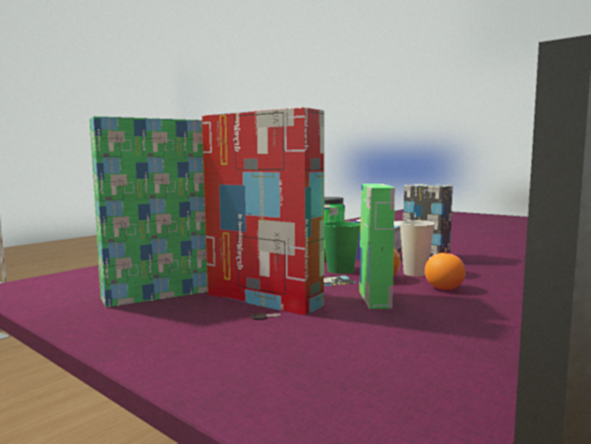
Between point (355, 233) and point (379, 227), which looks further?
point (355, 233)

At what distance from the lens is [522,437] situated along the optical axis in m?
0.22

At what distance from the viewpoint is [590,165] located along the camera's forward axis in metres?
0.21

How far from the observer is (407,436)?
396mm

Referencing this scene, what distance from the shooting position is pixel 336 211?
114.8 centimetres

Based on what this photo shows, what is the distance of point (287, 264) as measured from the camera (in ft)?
2.31

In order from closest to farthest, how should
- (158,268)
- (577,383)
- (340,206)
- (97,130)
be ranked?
(577,383)
(97,130)
(158,268)
(340,206)

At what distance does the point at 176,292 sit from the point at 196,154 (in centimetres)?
23.9

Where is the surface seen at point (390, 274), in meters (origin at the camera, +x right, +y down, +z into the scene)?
(0.147, 0.081, 0.721)

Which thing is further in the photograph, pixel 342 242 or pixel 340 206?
pixel 340 206

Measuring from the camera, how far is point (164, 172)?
0.77m

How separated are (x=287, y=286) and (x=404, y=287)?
253 millimetres

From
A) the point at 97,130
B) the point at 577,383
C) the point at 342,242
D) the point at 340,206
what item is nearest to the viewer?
the point at 577,383

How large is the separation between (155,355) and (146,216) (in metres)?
0.27

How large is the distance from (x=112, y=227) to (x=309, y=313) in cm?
33.9

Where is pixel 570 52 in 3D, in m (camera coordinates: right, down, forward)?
(0.113, -0.070, 0.191)

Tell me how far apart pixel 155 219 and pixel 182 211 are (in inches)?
1.83

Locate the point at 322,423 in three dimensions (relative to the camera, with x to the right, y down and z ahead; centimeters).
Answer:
(2.4, 18.0, 41.6)

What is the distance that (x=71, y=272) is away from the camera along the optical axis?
0.98 metres

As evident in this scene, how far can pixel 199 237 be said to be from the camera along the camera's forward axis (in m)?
0.81

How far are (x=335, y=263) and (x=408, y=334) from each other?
0.34m

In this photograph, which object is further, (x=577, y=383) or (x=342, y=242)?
(x=342, y=242)

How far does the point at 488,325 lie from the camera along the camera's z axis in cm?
65.6
